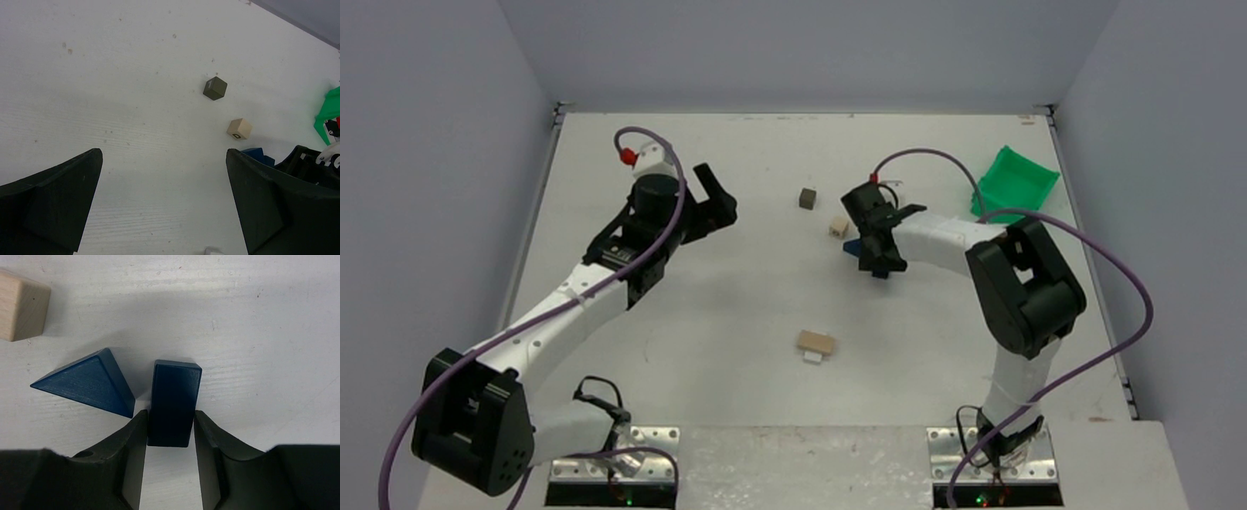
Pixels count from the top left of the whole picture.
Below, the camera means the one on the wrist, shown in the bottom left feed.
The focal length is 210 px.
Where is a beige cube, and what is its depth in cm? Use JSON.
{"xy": [21, 305], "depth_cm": 9.6}
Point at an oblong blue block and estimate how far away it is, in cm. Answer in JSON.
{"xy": [174, 401], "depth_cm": 13.4}
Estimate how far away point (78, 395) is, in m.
0.114
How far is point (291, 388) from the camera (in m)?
0.157
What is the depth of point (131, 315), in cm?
12.4
